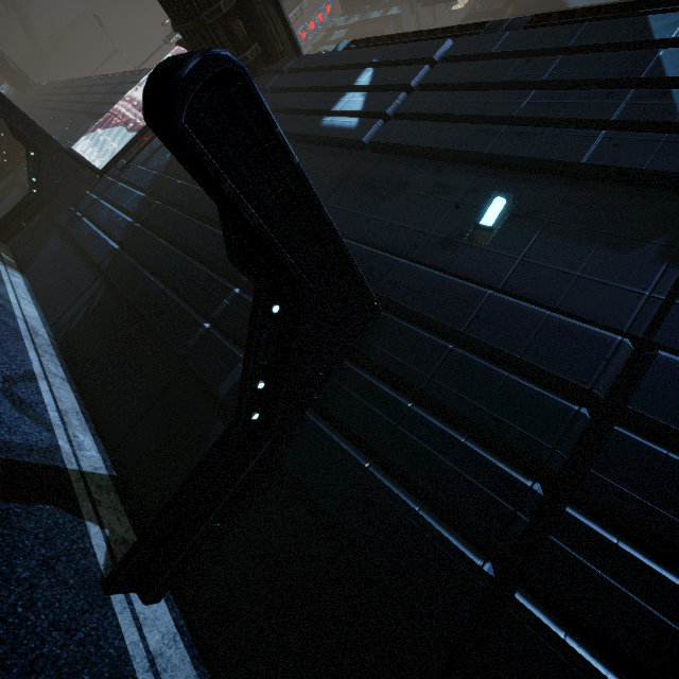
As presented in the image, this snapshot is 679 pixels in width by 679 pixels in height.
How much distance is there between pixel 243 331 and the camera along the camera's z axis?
6223 millimetres

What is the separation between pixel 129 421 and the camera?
21.8ft

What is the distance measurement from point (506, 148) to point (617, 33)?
2.94m

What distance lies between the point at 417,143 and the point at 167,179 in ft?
27.9

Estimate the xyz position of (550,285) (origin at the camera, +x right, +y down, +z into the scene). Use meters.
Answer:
(2.81, -0.72, 4.53)

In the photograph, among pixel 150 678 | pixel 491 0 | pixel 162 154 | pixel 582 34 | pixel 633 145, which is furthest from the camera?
pixel 491 0

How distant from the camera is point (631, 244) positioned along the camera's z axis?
14.3ft

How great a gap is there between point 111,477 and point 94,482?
1.32ft

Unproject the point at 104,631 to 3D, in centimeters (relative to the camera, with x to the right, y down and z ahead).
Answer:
(-252, 313, 364)

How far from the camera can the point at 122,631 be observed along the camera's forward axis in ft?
12.4

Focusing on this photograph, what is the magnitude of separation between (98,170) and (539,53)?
14.8 metres

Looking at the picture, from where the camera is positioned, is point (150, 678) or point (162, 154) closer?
point (150, 678)

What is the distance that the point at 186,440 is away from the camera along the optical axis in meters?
5.84

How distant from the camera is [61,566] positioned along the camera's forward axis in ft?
13.0

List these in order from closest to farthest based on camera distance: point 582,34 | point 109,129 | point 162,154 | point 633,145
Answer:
point 633,145, point 582,34, point 162,154, point 109,129

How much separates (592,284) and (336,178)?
217 inches

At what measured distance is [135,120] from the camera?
16.7 meters

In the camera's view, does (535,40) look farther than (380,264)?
Yes

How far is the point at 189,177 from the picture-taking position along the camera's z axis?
11.0 meters

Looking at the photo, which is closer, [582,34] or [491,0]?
[582,34]

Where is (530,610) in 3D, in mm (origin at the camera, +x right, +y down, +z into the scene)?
(1700, 2406, 3014)

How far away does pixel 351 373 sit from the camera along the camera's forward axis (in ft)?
16.0

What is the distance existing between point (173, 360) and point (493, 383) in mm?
6026
